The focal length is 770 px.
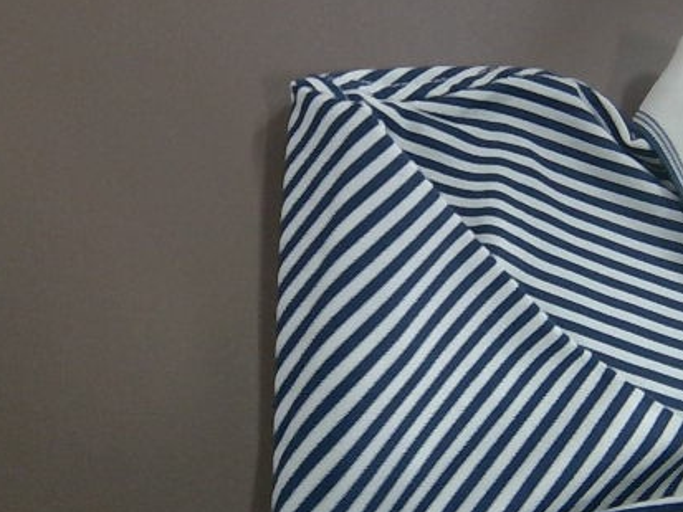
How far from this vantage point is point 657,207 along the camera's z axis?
24.1 centimetres

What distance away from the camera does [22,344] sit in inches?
7.03

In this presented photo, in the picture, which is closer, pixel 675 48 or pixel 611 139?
pixel 611 139

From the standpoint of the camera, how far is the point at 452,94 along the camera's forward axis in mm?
235

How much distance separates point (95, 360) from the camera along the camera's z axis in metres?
0.18

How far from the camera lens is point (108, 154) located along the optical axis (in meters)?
0.20

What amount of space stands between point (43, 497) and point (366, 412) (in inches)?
2.95

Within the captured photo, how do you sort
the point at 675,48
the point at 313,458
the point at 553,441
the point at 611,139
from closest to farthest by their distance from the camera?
1. the point at 313,458
2. the point at 553,441
3. the point at 611,139
4. the point at 675,48

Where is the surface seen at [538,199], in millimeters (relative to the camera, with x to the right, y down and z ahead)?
(60, -17, 233)

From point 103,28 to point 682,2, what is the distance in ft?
0.69

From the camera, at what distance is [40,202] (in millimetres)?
192

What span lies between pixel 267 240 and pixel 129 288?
0.04m

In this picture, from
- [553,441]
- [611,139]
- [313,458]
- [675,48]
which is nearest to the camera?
[313,458]

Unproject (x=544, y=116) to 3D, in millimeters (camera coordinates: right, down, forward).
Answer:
(63, -43, 240)

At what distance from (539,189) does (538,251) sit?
21mm

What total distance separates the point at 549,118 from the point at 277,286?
4.07 inches

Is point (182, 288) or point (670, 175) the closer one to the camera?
point (182, 288)

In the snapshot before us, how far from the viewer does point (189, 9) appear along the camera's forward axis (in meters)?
0.23

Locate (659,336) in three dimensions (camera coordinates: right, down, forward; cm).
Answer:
(9.5, 2.4, 22.9)

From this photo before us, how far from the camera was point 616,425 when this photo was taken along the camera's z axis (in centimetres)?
20.6

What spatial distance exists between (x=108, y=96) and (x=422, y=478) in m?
0.13

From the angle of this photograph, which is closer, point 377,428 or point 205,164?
point 377,428

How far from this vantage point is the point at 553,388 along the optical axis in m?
0.21
